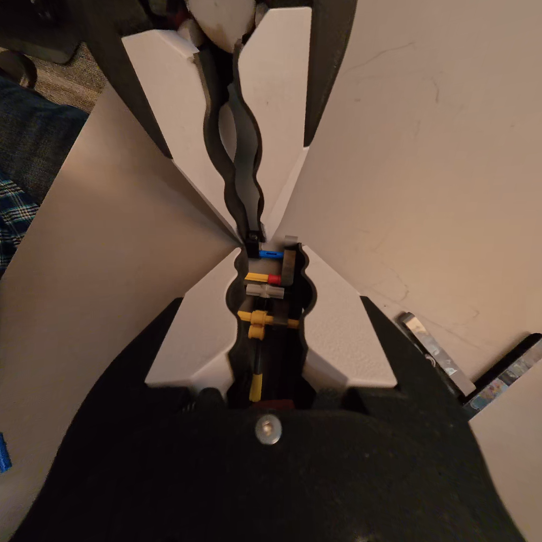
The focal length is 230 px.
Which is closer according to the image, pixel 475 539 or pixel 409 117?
pixel 475 539

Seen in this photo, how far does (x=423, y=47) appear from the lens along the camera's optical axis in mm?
160

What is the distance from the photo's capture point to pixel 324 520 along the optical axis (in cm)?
3.8

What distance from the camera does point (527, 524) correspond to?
0.422 feet

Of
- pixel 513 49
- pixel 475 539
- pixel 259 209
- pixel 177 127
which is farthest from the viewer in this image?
pixel 513 49

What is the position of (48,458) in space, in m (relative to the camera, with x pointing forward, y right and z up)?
(0.155, -0.152, -0.128)

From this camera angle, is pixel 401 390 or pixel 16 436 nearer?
pixel 401 390

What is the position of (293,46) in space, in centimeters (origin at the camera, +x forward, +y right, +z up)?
(7.6, 0.7, 7.5)

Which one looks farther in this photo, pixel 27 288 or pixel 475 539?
pixel 27 288

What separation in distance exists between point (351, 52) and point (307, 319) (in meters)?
0.20

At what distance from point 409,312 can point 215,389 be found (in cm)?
12.9

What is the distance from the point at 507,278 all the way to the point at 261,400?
172mm

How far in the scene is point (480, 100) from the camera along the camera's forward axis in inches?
6.04

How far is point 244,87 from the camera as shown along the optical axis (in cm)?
8.5

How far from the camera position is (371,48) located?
164 mm

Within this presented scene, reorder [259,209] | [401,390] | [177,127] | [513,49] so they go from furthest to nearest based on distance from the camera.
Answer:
[513,49] → [259,209] → [177,127] → [401,390]

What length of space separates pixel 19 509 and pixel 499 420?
31.5cm

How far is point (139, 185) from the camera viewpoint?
169mm

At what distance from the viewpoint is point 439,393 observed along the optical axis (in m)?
0.06

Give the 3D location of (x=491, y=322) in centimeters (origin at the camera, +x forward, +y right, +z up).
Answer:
(14.0, 13.6, -3.2)

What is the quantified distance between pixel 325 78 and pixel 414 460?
11.3 cm

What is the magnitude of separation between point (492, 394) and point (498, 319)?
0.04 metres

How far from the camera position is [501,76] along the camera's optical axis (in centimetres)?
15.4
